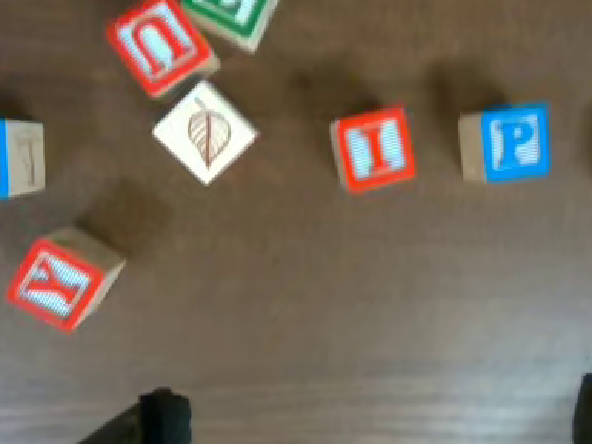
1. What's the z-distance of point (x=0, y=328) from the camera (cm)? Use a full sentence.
Point (x=0, y=328) lies at roughly 25.4 centimetres from the camera.
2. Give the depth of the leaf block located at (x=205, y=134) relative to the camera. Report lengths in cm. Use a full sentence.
The camera sees the leaf block located at (x=205, y=134) at a depth of 21.0 centimetres.
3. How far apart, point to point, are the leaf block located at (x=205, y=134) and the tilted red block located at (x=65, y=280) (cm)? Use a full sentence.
The segment joining the leaf block located at (x=205, y=134) and the tilted red block located at (x=65, y=280) has a length of 8.4 centimetres.
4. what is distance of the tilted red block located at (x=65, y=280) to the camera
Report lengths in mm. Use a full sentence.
The tilted red block located at (x=65, y=280) appears at a camera distance of 220 millimetres.
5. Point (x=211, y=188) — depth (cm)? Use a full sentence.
The distance between the lens and point (x=211, y=188) is 24.5 centimetres.
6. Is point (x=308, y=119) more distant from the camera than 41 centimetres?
No.
